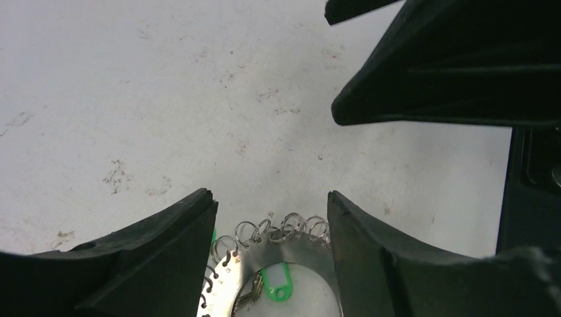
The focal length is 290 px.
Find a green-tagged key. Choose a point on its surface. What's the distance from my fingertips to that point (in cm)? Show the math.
Where the fingertips would meet: at (269, 194), depth ≈ 14.9 cm
Green-tagged key: at (277, 280), depth ≈ 23.6 cm
Forward = object depth - fingertip depth = 23.6 - 14.9 = 8.7 cm
Right of the fingertips ≈ 0.4 cm
Down from the fingertips ≈ 8.1 cm
Total distance = √(forward² + right² + down²) = √(8.7² + 0.4² + 8.1²) = 11.9 cm
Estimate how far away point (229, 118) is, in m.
0.317
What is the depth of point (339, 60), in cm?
36.1
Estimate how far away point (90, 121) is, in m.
0.314
